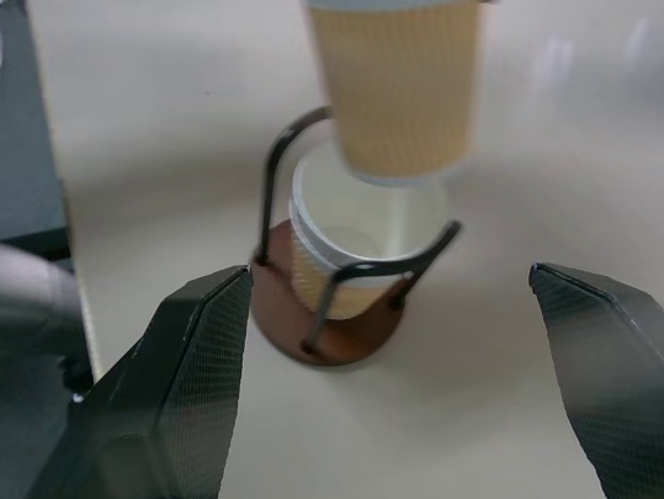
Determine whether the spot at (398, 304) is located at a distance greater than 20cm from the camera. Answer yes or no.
Yes.
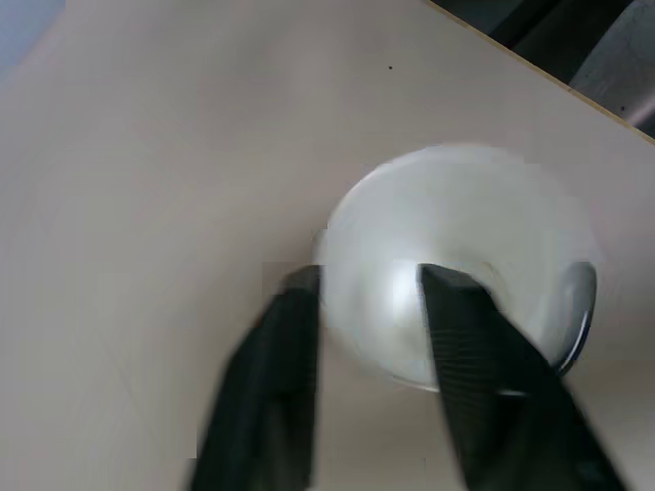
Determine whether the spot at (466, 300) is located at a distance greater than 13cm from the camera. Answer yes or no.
No.
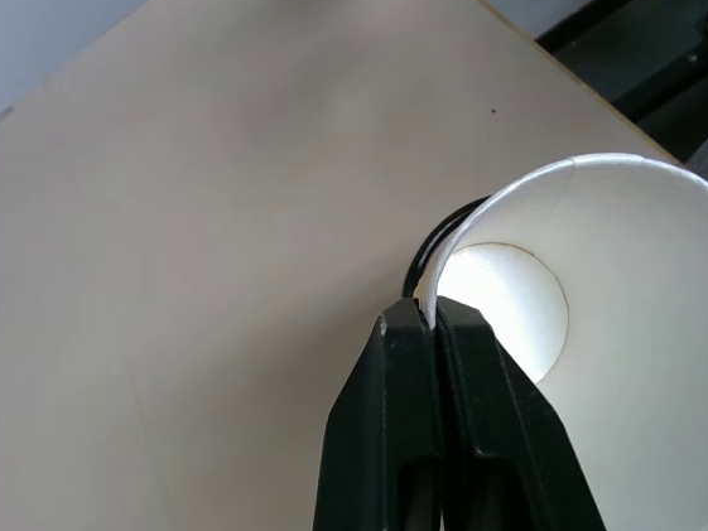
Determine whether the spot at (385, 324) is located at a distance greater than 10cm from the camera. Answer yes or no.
No.
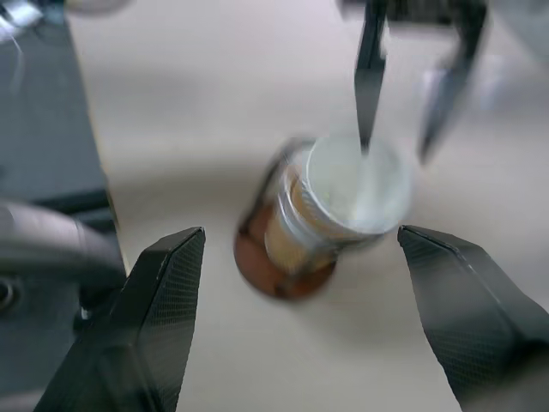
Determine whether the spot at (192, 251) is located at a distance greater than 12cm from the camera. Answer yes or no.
No.
